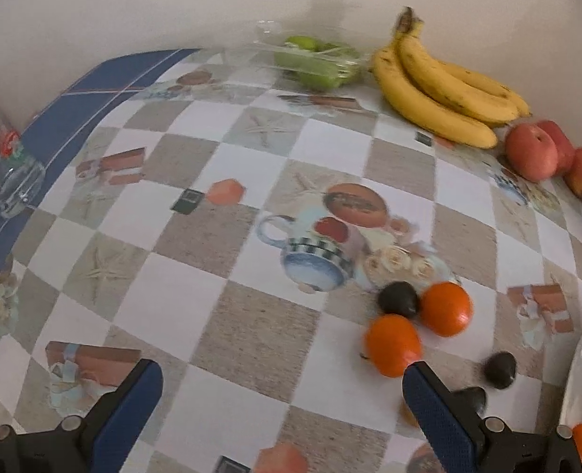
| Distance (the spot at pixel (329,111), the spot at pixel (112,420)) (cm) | 31.3 |
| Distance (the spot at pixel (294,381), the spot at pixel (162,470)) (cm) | 10.2 |
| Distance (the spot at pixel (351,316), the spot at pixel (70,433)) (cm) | 16.4 |
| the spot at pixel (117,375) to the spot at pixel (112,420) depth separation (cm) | 9.0 |
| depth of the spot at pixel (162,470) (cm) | 11.7 |
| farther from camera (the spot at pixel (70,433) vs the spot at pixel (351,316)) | spot at pixel (351,316) |
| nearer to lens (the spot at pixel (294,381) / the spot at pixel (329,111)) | spot at pixel (294,381) |
